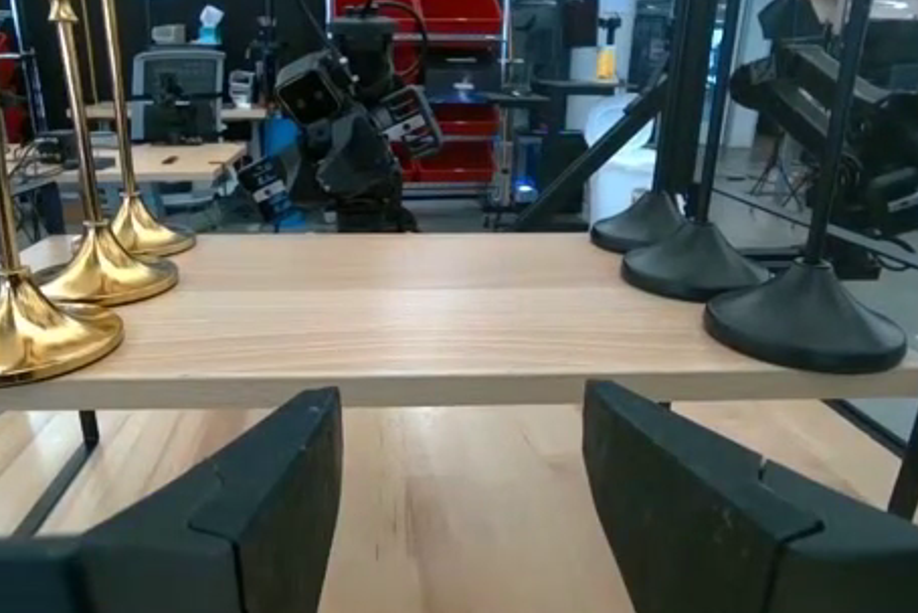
> How far away from the fingertips is the gold bases @ 19,334 in cm?
17.9 cm
